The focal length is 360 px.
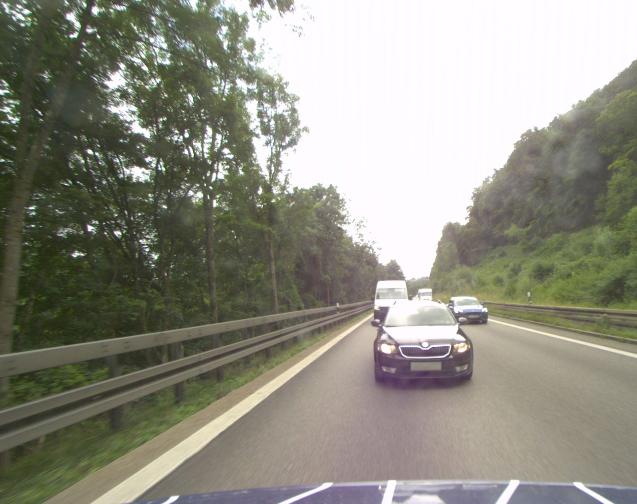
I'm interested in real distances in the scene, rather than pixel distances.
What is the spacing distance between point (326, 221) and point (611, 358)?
2974 cm

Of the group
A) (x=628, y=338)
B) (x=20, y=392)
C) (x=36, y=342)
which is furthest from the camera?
(x=36, y=342)

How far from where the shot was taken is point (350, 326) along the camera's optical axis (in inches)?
802

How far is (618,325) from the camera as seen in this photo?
9.64m

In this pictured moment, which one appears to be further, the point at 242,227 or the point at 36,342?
the point at 242,227

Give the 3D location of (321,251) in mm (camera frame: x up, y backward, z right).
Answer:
(6, -33800, 629)

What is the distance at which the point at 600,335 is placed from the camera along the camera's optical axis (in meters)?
10.0

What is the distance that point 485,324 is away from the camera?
16.8 m

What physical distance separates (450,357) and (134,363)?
5159 millimetres

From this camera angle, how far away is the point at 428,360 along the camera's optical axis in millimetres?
6619

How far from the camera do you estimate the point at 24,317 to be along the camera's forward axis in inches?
423

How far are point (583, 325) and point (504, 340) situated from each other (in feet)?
11.5

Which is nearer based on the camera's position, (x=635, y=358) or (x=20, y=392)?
(x=20, y=392)

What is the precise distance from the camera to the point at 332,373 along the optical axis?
7930mm

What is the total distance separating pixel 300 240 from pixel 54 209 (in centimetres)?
1829

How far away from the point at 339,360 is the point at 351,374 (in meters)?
1.71

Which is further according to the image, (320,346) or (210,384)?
(320,346)

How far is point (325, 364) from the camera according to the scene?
909 cm

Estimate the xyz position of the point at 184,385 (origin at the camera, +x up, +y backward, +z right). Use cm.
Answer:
(-194, -553, -186)

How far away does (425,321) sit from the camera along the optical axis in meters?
8.84

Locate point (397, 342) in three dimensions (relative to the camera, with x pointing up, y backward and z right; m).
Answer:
(-1.81, -7.02, 1.61)

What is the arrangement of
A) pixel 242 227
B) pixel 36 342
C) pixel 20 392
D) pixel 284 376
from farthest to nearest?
pixel 242 227, pixel 36 342, pixel 284 376, pixel 20 392

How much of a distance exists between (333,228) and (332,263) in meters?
4.18
